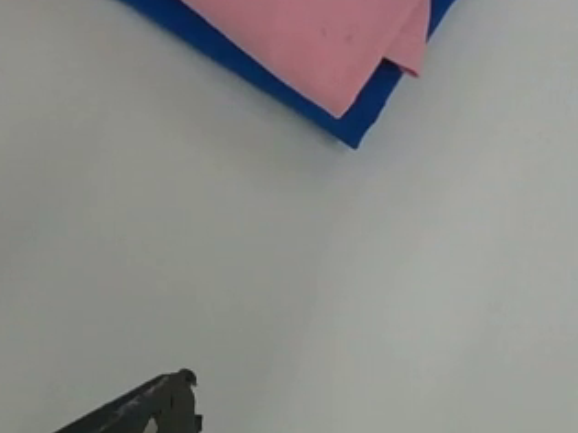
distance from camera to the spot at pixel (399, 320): 41.7 centimetres
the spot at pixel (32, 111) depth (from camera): 39.3 centimetres
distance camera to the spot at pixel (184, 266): 38.9 centimetres
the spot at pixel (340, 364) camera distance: 39.7 centimetres
